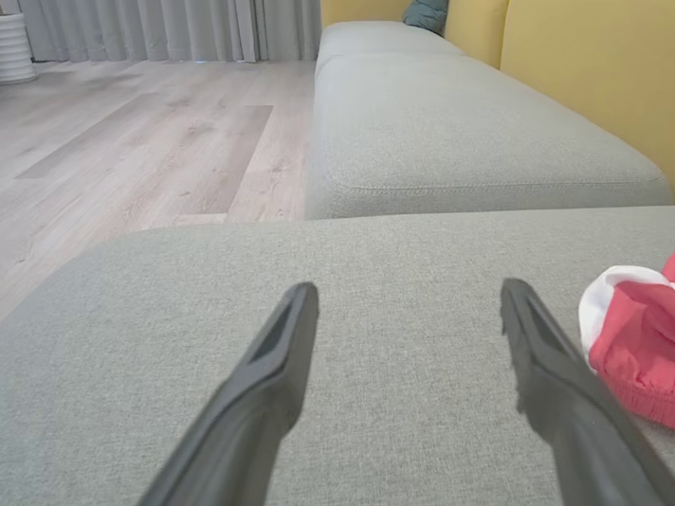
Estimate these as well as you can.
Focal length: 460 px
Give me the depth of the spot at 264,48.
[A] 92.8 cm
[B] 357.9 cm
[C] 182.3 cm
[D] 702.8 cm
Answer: [B]
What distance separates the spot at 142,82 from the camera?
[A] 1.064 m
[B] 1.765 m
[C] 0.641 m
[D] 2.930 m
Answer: [D]
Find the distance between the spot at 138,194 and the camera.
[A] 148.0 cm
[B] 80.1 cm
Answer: [A]
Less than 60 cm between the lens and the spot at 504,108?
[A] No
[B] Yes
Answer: [A]
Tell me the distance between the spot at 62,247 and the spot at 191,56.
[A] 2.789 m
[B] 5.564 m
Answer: [A]
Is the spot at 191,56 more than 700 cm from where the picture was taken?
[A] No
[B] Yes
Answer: [A]
